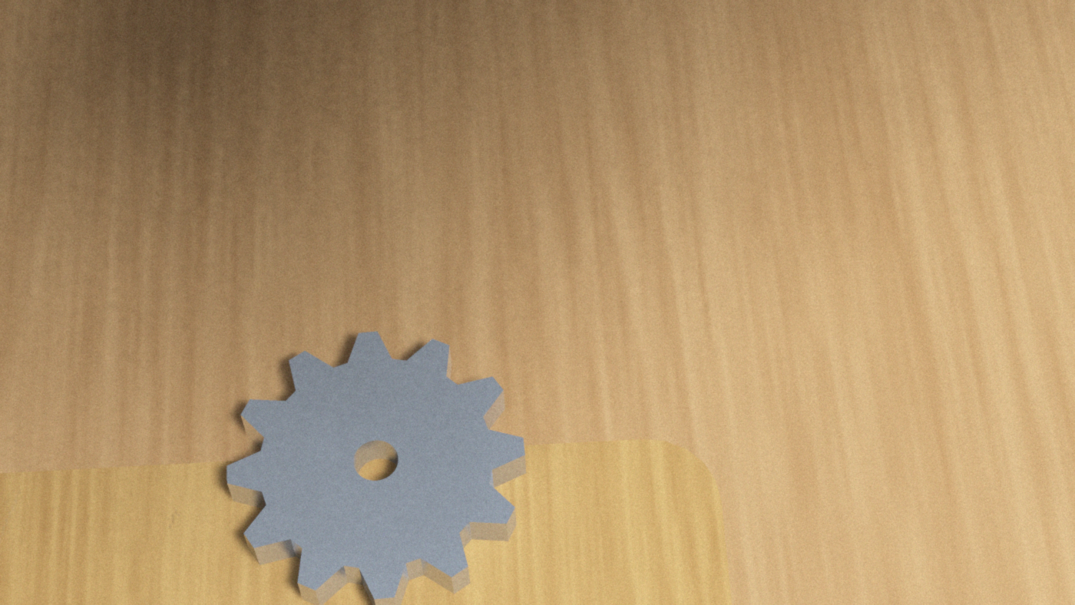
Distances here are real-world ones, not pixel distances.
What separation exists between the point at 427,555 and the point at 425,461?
0.058 ft

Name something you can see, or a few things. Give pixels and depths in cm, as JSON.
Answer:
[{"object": "gear", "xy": [393, 509], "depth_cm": 35.6}]

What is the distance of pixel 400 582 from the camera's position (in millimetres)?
350

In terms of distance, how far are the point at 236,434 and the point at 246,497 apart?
0.01m

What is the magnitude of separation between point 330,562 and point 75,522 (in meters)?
0.05

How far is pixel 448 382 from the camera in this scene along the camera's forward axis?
36.8cm

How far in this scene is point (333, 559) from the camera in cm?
35.2

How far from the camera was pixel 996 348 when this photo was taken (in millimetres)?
378

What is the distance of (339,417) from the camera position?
365 mm

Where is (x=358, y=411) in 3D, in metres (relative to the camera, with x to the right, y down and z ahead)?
(-0.031, 0.019, 0.366)

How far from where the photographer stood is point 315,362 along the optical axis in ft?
1.22

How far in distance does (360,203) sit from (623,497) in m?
0.08

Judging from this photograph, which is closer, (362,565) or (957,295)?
(362,565)

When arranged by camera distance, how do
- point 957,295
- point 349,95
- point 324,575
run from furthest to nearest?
point 349,95 > point 957,295 > point 324,575

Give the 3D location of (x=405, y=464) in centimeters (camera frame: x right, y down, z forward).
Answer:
(-2.3, 2.8, 36.0)

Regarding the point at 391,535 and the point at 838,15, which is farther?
the point at 838,15

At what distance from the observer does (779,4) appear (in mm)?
419

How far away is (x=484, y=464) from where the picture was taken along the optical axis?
14.17 inches
